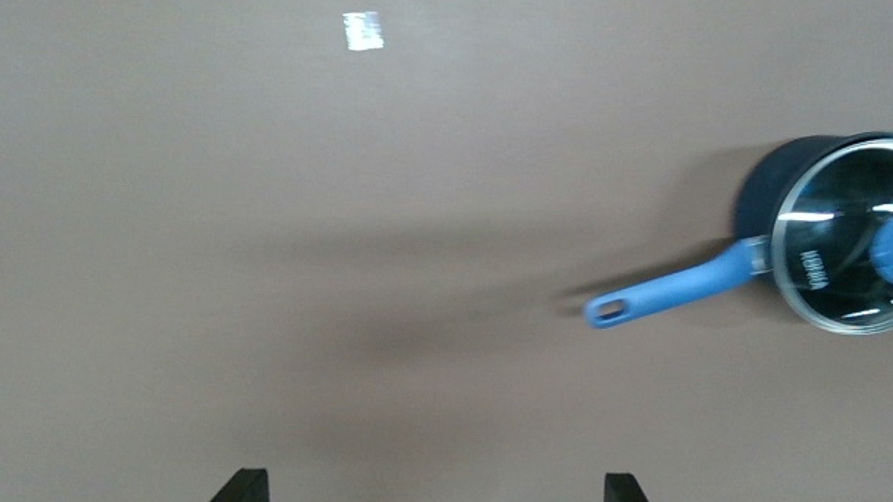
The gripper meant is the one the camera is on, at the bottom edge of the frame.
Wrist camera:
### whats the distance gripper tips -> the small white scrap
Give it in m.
0.44 m

